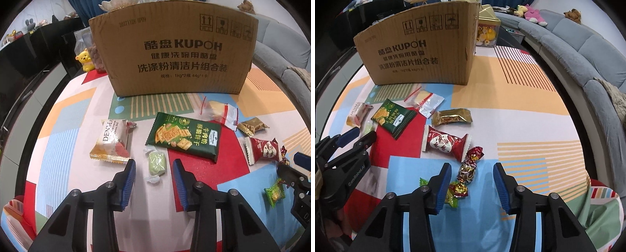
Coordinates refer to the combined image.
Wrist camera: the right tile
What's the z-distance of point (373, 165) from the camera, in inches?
From the viewpoint of this photo, point (373, 165) is 5.1 in away.
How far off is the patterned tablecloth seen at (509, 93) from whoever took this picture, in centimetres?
From the lens, the patterned tablecloth seen at (509, 93) is about 20.6 cm away.
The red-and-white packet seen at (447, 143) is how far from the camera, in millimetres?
The camera is separated from the red-and-white packet seen at (447, 143) by 134 mm.
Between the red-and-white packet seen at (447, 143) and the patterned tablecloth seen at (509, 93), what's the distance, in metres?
In the real scene, the red-and-white packet seen at (447, 143) and the patterned tablecloth seen at (509, 93) are separated by 0.148 m, point to point.
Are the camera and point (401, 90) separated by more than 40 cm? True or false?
false
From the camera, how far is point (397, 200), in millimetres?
Point (397, 200) sits 62 mm from the camera.
